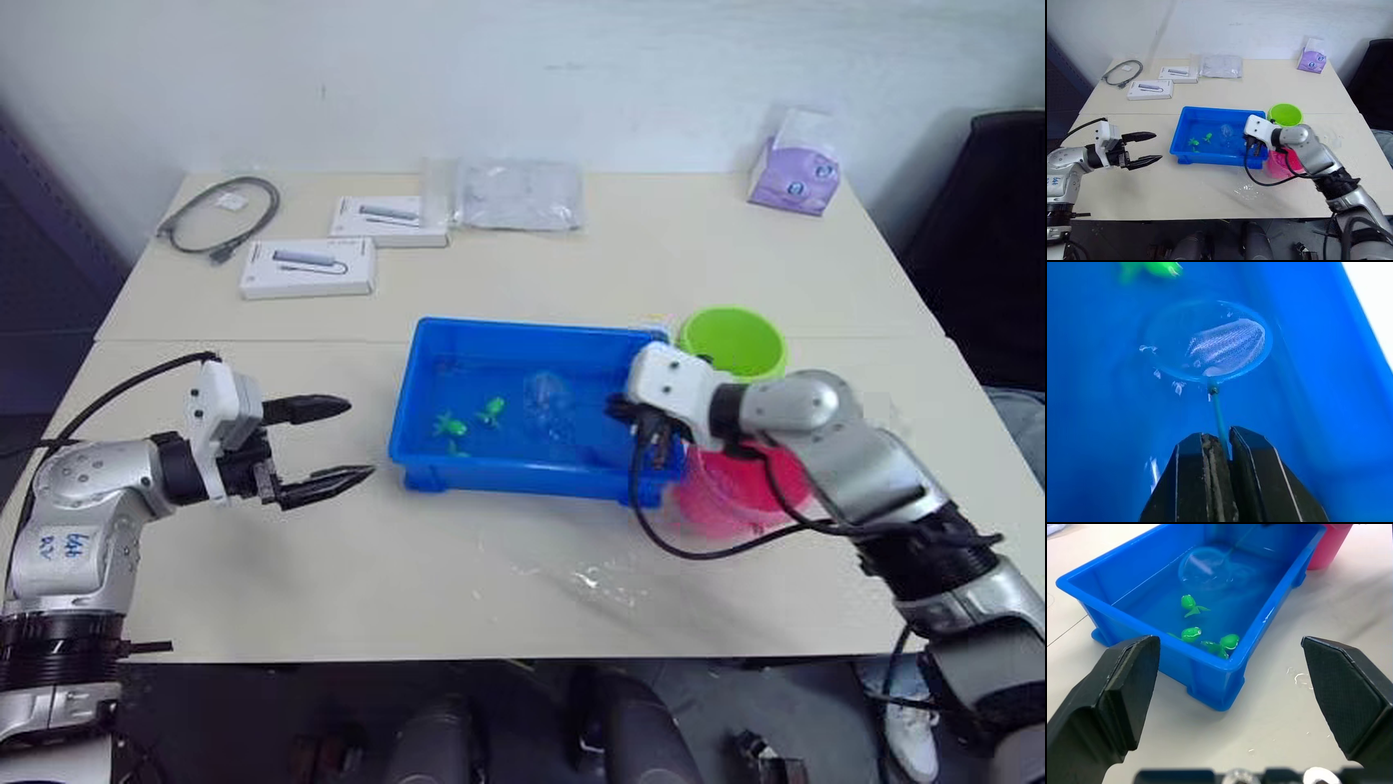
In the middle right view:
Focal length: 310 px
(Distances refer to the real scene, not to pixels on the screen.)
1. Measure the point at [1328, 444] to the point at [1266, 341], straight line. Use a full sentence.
Measured point to point, the point at [1328, 444] and the point at [1266, 341] are 2.8 in apart.
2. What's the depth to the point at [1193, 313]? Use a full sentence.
The point at [1193, 313] has a depth from the camera of 7.2 in.
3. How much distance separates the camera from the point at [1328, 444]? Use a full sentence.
Seen from the camera, the point at [1328, 444] lies at a depth of 7.3 in.
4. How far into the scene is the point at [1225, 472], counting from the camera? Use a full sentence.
The point at [1225, 472] sits 2.8 in from the camera.
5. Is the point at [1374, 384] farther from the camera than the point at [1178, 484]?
yes
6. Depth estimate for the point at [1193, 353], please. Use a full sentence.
From the viewpoint of this photo, the point at [1193, 353] is 6.7 in away.
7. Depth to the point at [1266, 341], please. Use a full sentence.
The distance from the camera to the point at [1266, 341] is 6.9 in.
